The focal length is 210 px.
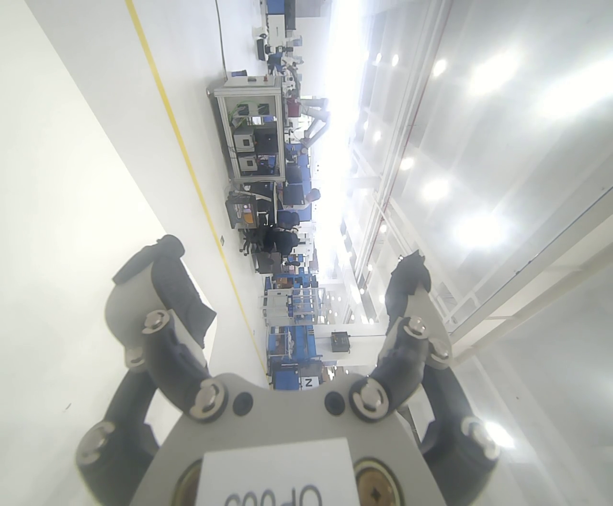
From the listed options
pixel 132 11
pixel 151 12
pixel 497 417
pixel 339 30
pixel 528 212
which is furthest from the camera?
pixel 339 30

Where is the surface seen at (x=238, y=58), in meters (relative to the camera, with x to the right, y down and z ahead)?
(-1.007, -3.433, 3.802)

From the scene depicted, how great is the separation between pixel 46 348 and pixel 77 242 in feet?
0.495

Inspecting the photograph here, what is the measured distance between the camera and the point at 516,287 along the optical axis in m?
3.655

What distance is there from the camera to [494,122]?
3810mm

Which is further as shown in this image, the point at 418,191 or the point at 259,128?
the point at 418,191

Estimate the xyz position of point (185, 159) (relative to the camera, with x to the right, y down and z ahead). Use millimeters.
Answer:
(-1042, -873, 2028)

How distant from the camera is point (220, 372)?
2.721 metres

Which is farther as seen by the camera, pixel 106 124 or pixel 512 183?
pixel 512 183

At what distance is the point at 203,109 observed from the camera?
2450 millimetres

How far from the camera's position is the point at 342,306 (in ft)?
25.522

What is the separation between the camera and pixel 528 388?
3699 mm

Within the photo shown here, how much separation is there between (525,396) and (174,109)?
659.5 cm

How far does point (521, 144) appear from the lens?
347.6 centimetres

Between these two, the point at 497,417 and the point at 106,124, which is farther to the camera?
the point at 497,417

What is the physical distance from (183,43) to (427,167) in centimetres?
555.2

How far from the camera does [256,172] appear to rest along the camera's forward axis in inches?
132.29

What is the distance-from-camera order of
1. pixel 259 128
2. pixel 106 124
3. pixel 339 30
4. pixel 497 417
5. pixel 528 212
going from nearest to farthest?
1. pixel 106 124
2. pixel 259 128
3. pixel 528 212
4. pixel 497 417
5. pixel 339 30

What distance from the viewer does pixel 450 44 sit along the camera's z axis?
173.72 inches

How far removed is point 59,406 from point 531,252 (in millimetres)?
5389

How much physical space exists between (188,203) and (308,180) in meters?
2.273

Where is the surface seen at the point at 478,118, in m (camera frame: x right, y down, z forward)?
(3.491, -2.519, 4.057)

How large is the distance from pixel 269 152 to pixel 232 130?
618 mm
